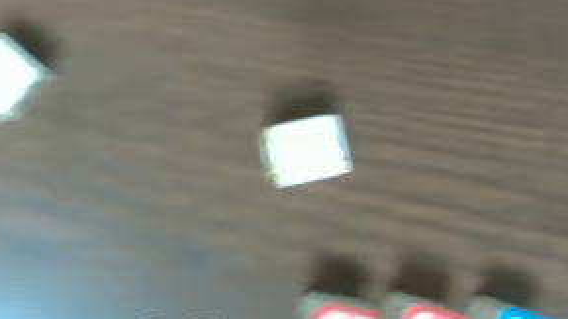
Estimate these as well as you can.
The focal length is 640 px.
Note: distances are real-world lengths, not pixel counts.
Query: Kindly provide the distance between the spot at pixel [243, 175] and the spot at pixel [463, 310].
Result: Approximately 13.5 cm
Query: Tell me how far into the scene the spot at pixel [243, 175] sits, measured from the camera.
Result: Approximately 33.6 cm
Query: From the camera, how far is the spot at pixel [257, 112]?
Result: Approximately 33.8 cm
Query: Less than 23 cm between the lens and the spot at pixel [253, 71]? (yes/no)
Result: No
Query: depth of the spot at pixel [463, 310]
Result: Approximately 35.8 cm
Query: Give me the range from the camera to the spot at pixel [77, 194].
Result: Approximately 32.0 cm
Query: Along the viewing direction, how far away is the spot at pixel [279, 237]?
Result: Approximately 34.0 cm
